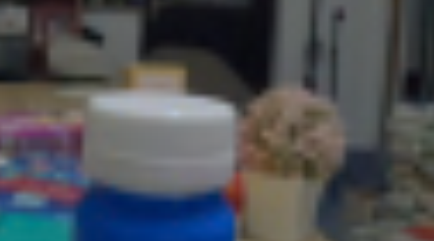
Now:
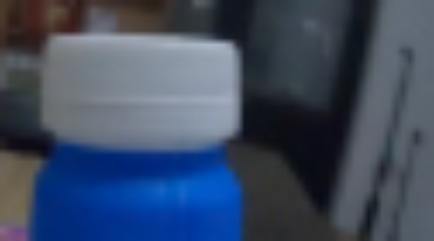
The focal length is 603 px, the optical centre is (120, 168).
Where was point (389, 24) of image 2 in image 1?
out of view
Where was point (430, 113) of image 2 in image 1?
out of view
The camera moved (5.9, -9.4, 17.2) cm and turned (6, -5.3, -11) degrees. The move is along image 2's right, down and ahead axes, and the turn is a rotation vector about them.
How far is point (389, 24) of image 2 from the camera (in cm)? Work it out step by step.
Match in image 1: out of view, so can't triangulate
Estimated depth: about 338.6 cm
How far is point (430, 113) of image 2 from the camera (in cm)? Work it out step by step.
Match in image 1: out of view, so can't triangulate
Estimated depth: about 348.7 cm
